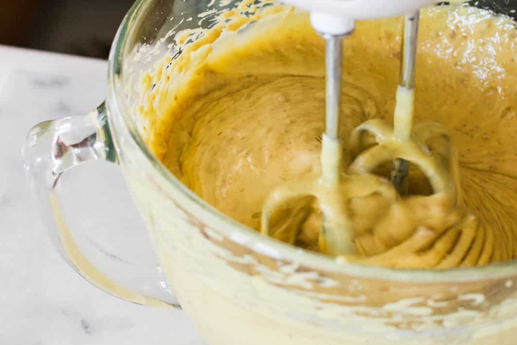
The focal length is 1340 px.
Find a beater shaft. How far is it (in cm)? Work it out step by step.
Position in the image: (401, 102)
Opposite edges: (399, 193), (413, 12)
Apparent size = √((413 − 399)² + (193 − 12)²) = 182 px
True size ≈ 7.8 cm
Distance from the camera = focal length × true size / apparent size = 1340 × 7.8 / 182 = 57.4 cm
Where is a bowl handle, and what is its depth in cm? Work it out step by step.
Position in the image: (45, 181)
Opposite edges: (49, 123), (129, 301)
Apparent size = √((129 − 49)² + (301 − 123)²) = 195 px
True size ≈ 9.1 cm
Distance from the camera = focal length × true size / apparent size = 1340 × 9.1 / 195 = 62.5 cm
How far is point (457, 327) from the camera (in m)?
0.536
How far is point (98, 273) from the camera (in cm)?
66.7
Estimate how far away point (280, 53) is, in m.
0.741
